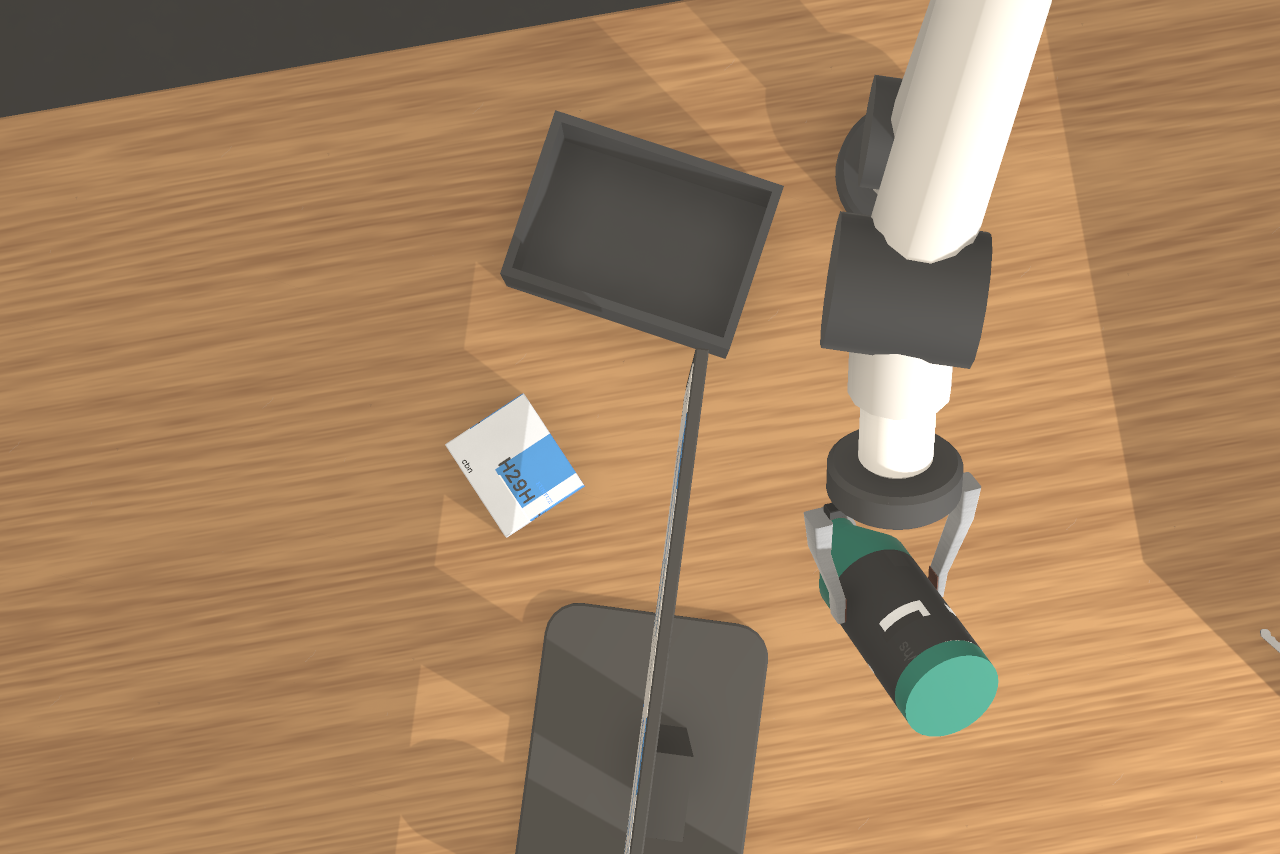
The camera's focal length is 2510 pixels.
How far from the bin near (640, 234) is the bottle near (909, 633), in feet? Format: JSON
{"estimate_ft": 1.7}
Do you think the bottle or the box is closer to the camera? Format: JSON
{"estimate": "bottle"}
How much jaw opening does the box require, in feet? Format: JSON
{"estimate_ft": 0.2}
